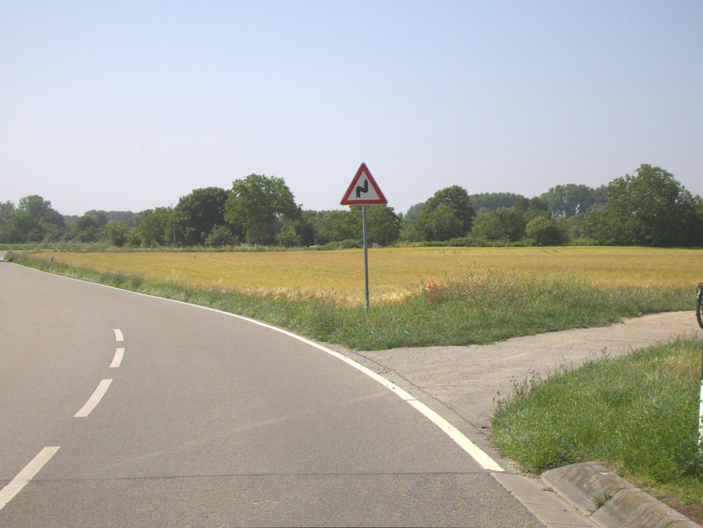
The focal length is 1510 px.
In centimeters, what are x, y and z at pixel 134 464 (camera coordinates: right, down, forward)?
(-150, 137, 1037)

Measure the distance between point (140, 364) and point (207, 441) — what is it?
8.20m

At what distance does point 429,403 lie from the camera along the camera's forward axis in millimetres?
14168

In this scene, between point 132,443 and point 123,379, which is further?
point 123,379

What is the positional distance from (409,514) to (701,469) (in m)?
1.63

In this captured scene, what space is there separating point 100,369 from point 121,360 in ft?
4.34

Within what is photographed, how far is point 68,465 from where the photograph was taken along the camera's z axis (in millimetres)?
10366

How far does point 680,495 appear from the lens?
811 centimetres

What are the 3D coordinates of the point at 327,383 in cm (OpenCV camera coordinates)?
(-26, 128, 1623)

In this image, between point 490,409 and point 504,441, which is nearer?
point 504,441

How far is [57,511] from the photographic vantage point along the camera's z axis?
8574 mm

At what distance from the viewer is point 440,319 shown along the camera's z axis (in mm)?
22328

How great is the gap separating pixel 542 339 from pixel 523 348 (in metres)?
1.45

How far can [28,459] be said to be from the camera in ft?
35.2

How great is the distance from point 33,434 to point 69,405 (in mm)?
2261

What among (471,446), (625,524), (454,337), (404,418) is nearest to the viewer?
(625,524)

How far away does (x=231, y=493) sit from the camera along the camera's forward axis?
919 centimetres

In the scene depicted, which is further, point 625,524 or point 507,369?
point 507,369

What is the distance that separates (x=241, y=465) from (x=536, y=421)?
2.38m

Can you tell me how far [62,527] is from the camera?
26.8 ft

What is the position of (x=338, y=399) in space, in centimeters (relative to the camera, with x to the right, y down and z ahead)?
(-12, 130, 1464)

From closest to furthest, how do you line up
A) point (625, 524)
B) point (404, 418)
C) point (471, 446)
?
point (625, 524) → point (471, 446) → point (404, 418)

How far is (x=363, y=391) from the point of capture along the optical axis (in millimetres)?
15339
